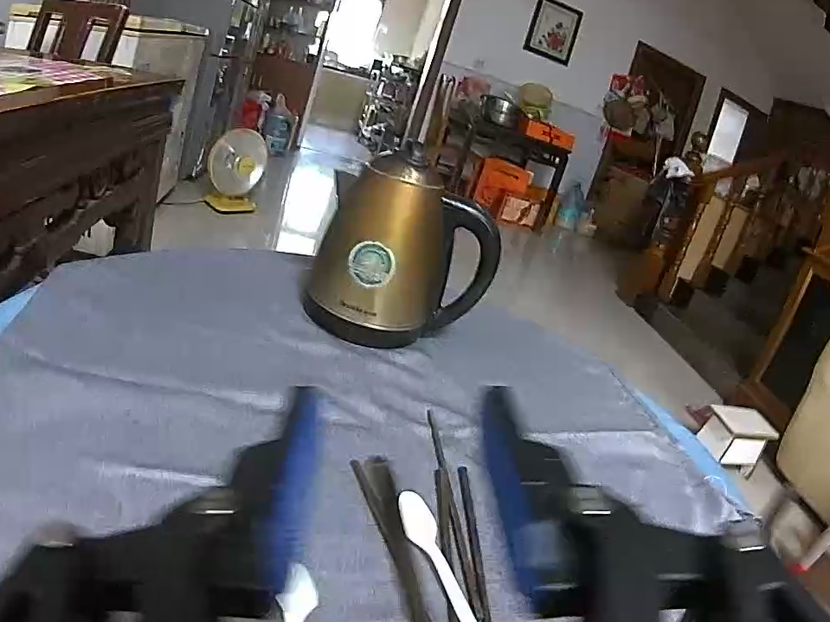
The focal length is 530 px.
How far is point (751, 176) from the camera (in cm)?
291.0
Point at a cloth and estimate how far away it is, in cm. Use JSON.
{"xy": [124, 391], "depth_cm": 40.7}
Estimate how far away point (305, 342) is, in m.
0.581
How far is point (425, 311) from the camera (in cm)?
63.5
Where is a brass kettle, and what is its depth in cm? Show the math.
Location: (383, 259)
Endpoints: (324, 329), (457, 197)
Apparent size = √((457 − 324)² + (329 − 197)²) = 187 px
True size ≈ 21.8 cm
Distance from the camera = focal length × true size / apparent size = 530 × 21.8 / 187 = 61.8 cm
